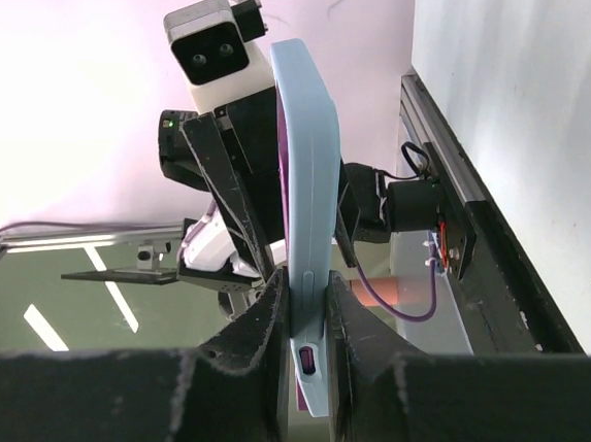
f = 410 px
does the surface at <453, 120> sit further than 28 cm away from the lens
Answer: Yes
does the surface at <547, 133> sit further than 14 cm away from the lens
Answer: Yes
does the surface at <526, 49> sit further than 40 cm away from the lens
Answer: No
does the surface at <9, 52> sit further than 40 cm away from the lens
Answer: Yes
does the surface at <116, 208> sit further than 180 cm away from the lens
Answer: No
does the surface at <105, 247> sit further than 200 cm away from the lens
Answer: No
